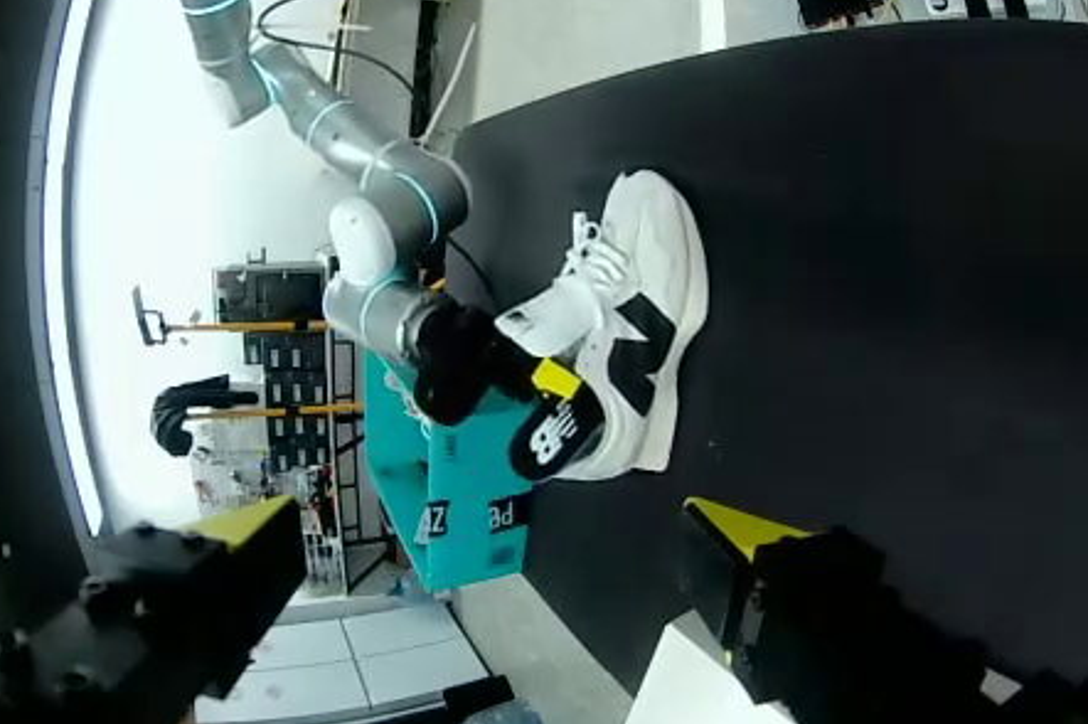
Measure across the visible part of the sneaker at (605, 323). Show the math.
Actual span: about 14.8 cm
Opposite edges: (525, 303), (687, 345)
Apparent span = sqrt((687 - 525)^2 + (345 - 303)^2) = 167 px
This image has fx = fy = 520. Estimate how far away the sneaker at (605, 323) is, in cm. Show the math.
Distance from the camera = focal length * actual span / apparent span = 520 * 14.8 / 167 = 46.1 cm
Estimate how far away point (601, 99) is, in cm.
54.0
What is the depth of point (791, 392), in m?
0.34
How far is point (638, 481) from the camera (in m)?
0.51
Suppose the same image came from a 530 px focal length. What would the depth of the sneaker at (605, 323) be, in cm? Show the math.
Distance from the camera = focal length * actual span / apparent span = 530 * 14.8 / 167 = 47.0 cm
